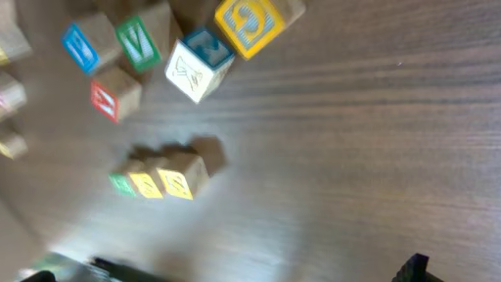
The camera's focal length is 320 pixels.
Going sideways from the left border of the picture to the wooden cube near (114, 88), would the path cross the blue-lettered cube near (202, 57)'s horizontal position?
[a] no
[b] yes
a
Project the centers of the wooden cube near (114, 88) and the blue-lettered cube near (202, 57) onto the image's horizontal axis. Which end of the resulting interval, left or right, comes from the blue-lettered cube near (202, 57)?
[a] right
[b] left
a
